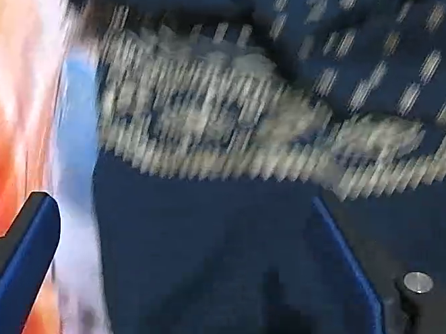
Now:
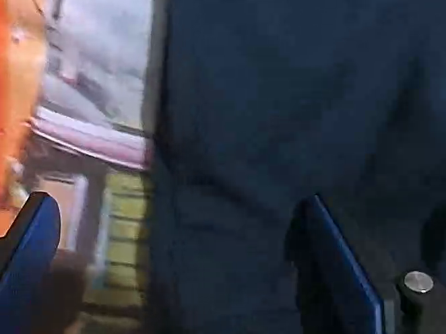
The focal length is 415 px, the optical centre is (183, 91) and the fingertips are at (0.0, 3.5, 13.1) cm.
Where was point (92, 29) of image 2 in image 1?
[76, 280]
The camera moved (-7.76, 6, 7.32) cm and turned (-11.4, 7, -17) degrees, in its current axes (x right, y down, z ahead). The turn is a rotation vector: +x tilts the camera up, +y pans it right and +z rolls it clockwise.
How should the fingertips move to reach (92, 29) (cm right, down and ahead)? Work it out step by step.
Match in image 1: (76, 280)
Lens distortion: too large to triangulate
Estimated depth ≈ 14.6 cm
Right of the camera = (x − centre x) × depth ÷ focal length = (92 − 183) × 14.6 ÷ 415 = -3.2 cm
Down from the camera = (y − centre y) × depth ÷ focal length = (29 − 91) × 14.6 ÷ 415 = -2.2 cm
From the fingertips = (right, down, depth) − fingertips = (-3.2, -2.2, 14.6) − (0.0, 3.5, 13.1) = (-3.2, -5.7, 1.5) cm
Would the fingertips close on that exact spot? no
